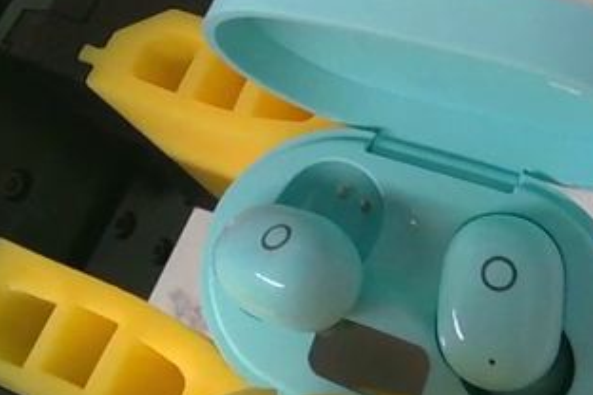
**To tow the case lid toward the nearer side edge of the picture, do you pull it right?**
yes

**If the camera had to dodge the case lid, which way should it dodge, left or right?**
left

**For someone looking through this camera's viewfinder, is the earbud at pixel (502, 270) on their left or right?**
right

